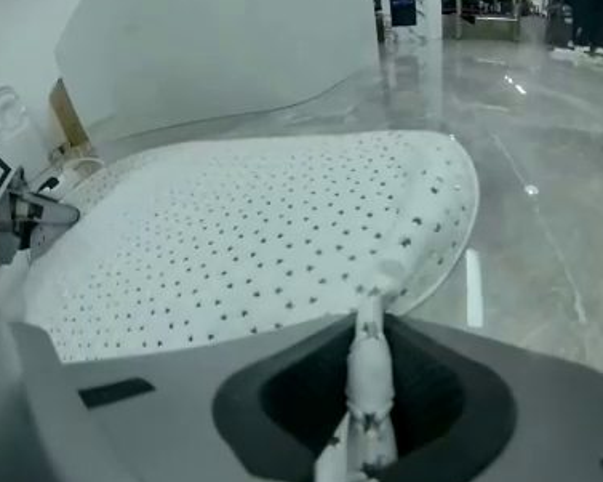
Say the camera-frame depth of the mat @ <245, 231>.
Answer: Estimated at 16.0 centimetres.
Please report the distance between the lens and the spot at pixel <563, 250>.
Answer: Around 9.3 centimetres.
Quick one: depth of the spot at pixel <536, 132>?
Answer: The spot at pixel <536, 132> sits about 17.8 centimetres away.
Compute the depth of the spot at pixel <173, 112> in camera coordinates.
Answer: I'd estimate 65.3 centimetres.
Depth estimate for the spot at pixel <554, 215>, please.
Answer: It's 10.9 centimetres away.
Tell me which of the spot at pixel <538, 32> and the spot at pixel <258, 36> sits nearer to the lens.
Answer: The spot at pixel <258, 36> is nearer the lens.
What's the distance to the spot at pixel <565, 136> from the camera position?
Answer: 15.3 centimetres or so.
